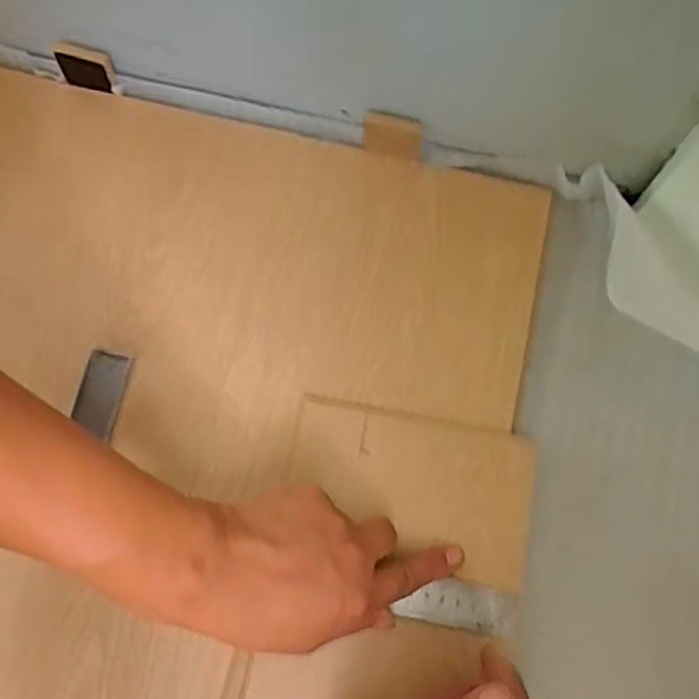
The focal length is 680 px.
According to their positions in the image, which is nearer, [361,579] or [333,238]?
[361,579]

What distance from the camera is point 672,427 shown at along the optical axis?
0.462 metres

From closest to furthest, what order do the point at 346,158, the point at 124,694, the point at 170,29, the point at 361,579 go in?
the point at 361,579, the point at 124,694, the point at 170,29, the point at 346,158

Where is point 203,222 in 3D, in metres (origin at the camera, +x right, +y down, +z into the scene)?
(-0.108, -0.094, 0.502)

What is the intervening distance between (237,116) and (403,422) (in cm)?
27.0

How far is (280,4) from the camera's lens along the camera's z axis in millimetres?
412

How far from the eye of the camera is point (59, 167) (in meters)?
0.614

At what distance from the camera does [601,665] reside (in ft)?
1.431

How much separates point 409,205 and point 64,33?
0.277 meters

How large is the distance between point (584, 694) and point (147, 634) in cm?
27.6

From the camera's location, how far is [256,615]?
0.345 metres

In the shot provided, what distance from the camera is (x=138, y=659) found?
1.339 feet

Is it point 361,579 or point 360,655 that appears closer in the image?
point 361,579

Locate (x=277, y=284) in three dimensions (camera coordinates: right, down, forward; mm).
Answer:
(-52, -47, 495)

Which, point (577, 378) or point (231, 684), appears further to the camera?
point (577, 378)

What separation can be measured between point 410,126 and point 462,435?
0.224 metres

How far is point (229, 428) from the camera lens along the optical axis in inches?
18.08

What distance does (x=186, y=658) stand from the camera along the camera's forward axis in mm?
410

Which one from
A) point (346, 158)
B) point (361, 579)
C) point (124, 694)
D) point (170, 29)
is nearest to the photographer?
point (361, 579)

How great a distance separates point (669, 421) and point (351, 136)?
0.992 ft

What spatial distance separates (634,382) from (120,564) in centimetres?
34.8

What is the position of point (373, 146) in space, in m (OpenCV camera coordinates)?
(0.018, -0.150, 0.502)

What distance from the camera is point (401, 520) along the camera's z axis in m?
0.435
